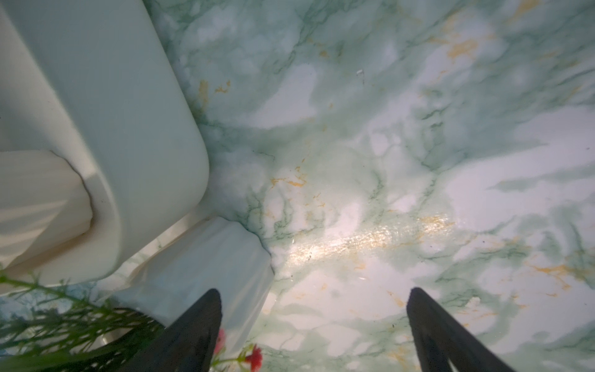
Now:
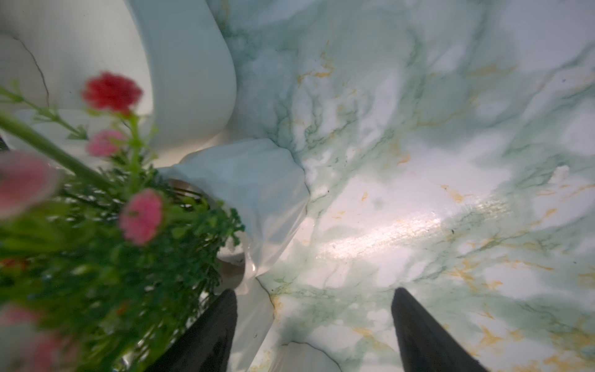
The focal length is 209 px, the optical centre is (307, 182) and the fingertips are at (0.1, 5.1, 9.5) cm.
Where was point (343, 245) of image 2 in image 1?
[301, 319]
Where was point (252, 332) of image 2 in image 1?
out of view
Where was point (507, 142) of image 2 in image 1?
[440, 272]
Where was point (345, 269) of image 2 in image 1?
[301, 338]
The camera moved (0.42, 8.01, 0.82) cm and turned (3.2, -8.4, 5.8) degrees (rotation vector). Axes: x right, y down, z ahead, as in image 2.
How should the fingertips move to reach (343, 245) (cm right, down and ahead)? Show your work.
In image 1: (301, 319)
Lens distortion: small
With the camera's turn undone = (301, 319) rotated by (-3.2, 8.4, -5.8) degrees = (347, 336)
Disparity in y = 336 - 245 = 91 px
Pixels from centre = 336 - 182 = 154 px
Depth = (focal length * move down - pixels from centre * move ahead) / disparity = (209 * 8.01 - 154 * 0.82) / 91 = (1674.09 - 126.28) / 91 = 1547.81 / 91 = 17.0 cm
Right of the camera: about 2.9 cm
Down from the camera: about 4.7 cm
Offset = (right, down, depth) - fingertips = (2.9, 4.7, 17.0) - (0.1, 5.1, 9.5) = (2.8, -0.4, 7.5) cm
Between the fingers? no
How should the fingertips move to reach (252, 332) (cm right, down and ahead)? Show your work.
In image 1: out of view, so can't triangulate
Depth by eye: about 20.0 cm
Right of the camera: about -5.4 cm
Down from the camera: about 13.5 cm
Offset = (right, down, depth) - fingertips = (-5.4, 13.5, 20.0) - (0.1, 5.1, 9.5) = (-5.5, 8.4, 10.5) cm
Between the fingers? no
